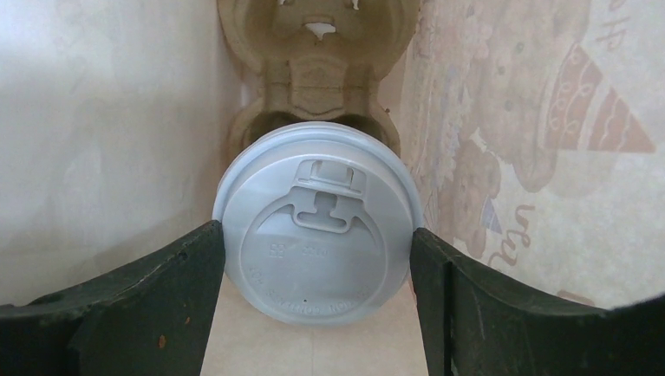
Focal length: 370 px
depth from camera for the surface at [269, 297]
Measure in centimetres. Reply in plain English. It's 15.3 cm away.
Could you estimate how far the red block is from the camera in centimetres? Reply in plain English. I'd need a view that shows the red block, and this one doesn't.
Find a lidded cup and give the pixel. [315, 276]
